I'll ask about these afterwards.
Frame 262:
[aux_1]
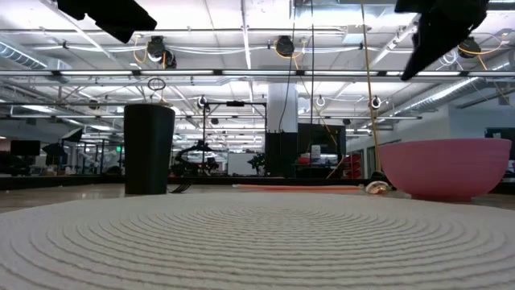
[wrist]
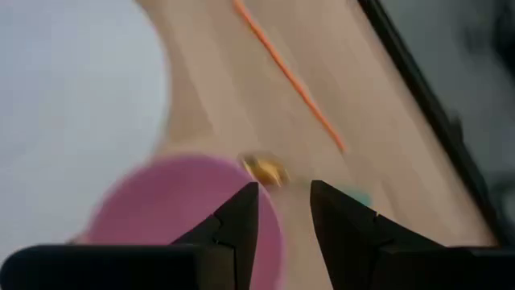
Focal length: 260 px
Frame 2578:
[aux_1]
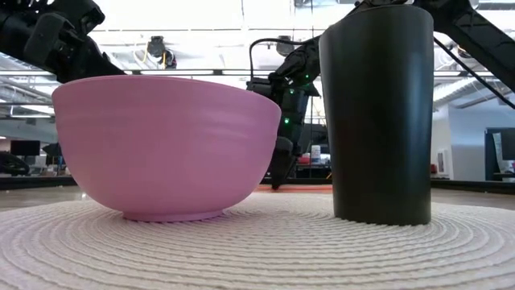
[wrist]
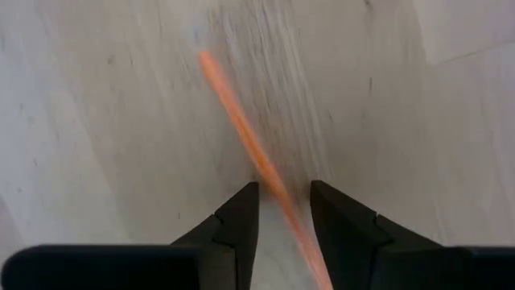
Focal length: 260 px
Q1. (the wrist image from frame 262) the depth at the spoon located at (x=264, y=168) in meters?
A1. 0.295 meters from the camera.

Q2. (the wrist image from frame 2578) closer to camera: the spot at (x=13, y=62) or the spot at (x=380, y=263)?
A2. Closer: the spot at (x=380, y=263)

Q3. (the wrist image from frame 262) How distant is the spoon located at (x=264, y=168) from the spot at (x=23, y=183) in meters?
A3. Looks like 0.233 meters.

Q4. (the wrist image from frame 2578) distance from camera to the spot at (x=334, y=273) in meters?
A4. Its depth is about 0.081 meters.

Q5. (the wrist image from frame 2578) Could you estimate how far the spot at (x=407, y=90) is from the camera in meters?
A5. The camera is 0.099 meters from the spot at (x=407, y=90).

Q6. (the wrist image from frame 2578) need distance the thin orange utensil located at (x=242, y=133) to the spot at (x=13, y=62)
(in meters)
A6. About 0.092 meters apart.

